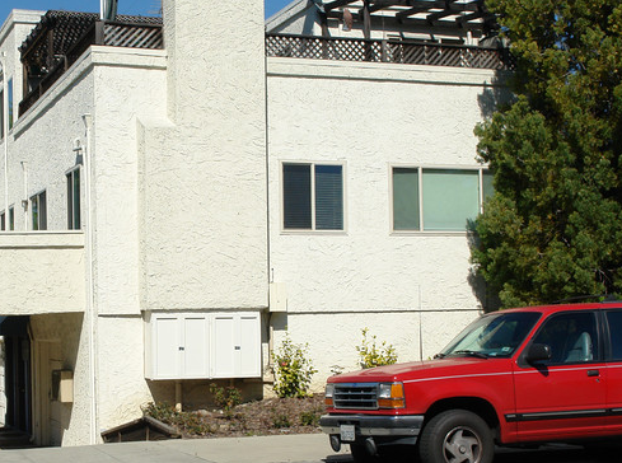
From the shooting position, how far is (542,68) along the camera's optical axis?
1856 centimetres

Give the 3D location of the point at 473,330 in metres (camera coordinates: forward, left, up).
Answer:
(13.20, -1.89, -1.15)

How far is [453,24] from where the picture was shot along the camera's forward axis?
22617 millimetres

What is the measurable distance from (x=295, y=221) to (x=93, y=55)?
420 centimetres

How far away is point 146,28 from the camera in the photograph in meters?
18.1

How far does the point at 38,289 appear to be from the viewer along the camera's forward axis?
1755 cm

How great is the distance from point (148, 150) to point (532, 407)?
7764 millimetres

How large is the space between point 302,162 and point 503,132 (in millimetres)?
3404

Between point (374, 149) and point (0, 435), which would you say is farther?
point (0, 435)

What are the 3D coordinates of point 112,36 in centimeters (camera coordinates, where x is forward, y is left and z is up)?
(1793, 316, 310)

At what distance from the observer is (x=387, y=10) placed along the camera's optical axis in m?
24.2

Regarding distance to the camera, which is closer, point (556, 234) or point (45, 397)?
point (556, 234)

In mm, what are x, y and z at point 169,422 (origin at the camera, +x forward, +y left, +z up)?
(16717, 2112, -2864)

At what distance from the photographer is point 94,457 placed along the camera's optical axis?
14073 mm

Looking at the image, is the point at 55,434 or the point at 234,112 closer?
the point at 234,112

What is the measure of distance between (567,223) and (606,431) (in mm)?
6548

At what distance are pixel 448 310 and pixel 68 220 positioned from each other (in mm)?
6756

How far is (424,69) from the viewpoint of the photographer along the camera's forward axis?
19349mm

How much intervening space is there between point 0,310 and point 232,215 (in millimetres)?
3947

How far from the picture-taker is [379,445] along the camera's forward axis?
39.2ft

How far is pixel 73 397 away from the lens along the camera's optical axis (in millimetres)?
18696
